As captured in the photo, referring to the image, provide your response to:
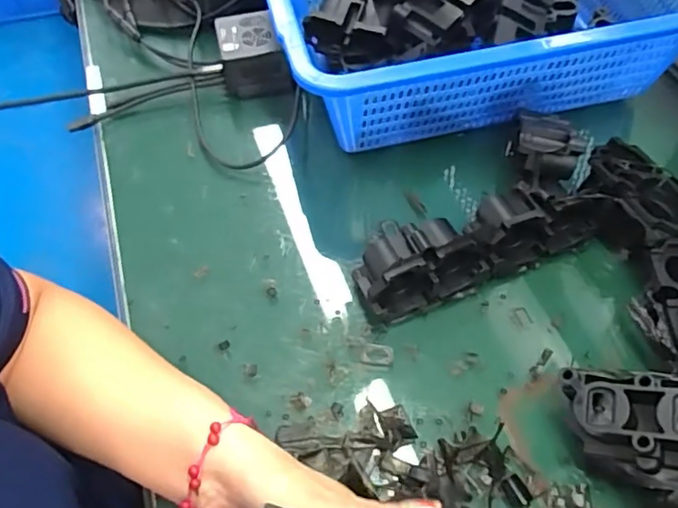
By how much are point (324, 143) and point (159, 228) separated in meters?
0.209

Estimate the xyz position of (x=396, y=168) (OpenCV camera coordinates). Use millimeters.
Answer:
(63, -93, 613)

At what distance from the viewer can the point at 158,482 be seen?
316mm

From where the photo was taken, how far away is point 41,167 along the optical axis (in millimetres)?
1724

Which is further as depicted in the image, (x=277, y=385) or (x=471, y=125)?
(x=471, y=125)

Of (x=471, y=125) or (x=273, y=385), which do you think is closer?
(x=273, y=385)

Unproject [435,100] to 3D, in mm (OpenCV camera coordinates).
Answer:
(84, -134, 492)

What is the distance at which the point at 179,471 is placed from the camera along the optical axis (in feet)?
0.993

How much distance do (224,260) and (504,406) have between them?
0.255 metres

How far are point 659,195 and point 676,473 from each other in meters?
0.229

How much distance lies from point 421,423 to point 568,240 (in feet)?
0.670

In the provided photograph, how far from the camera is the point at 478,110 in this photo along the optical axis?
0.526 meters

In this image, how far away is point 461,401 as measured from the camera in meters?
0.410

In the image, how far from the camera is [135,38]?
652 millimetres

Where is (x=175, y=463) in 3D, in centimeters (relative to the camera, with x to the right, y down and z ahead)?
(-8.8, 11.3, 30.3)

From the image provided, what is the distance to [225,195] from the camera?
532mm

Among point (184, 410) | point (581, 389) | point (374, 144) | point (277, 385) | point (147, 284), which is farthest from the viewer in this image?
point (374, 144)

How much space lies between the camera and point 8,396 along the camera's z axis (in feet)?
1.095

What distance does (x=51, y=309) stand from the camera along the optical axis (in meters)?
0.372

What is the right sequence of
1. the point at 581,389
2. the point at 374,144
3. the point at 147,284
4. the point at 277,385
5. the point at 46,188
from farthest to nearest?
the point at 46,188, the point at 374,144, the point at 147,284, the point at 277,385, the point at 581,389

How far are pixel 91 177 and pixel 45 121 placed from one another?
0.239 m

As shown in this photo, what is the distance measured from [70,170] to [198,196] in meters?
1.403

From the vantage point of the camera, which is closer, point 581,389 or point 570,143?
point 581,389
